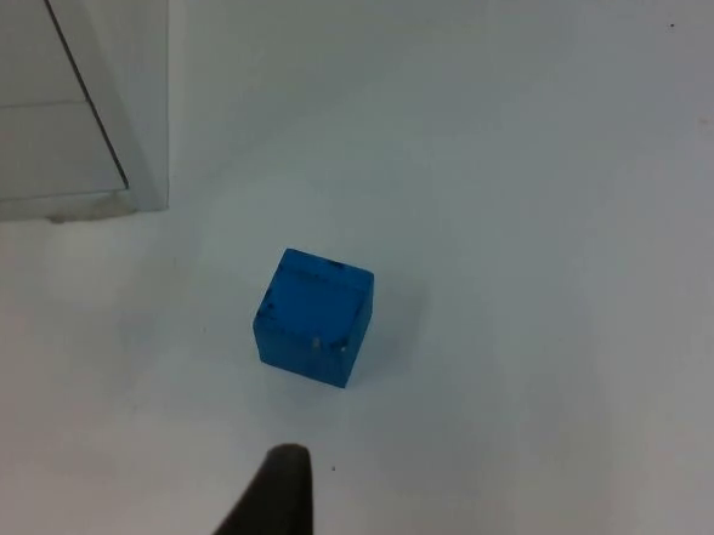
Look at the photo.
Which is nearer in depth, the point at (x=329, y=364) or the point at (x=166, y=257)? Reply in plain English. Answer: Measured from the camera, the closer of the point at (x=329, y=364) and the point at (x=166, y=257) is the point at (x=329, y=364).
